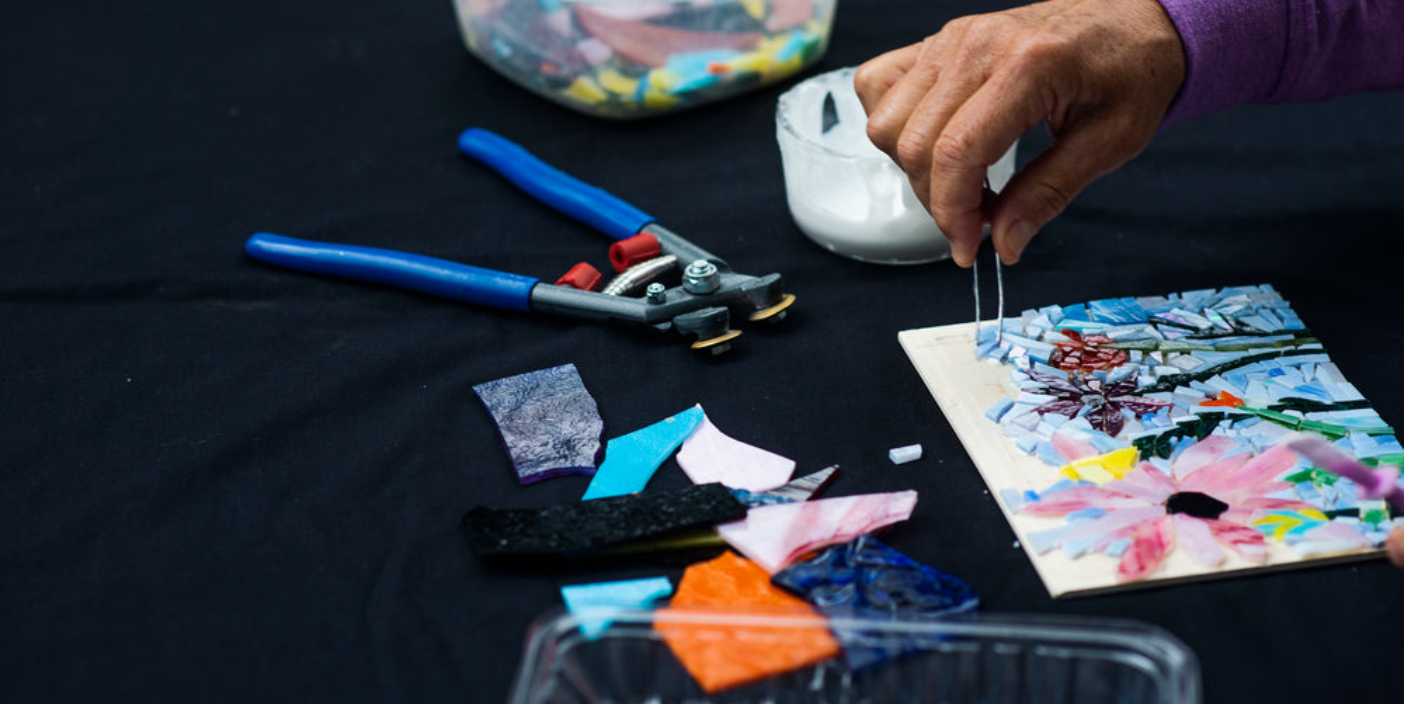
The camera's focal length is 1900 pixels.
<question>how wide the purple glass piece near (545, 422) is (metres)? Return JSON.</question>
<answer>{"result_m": 0.050}</answer>
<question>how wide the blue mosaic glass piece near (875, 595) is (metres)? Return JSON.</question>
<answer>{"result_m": 0.042}</answer>
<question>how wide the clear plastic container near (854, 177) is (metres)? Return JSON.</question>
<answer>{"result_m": 0.097}</answer>
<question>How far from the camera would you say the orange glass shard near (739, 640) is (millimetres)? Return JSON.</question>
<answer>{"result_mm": 605}</answer>
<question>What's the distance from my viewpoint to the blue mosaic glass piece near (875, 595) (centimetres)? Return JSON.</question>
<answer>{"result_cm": 63.3}</answer>
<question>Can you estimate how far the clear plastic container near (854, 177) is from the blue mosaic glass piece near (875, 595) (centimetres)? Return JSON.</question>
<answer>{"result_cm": 23.8}</answer>
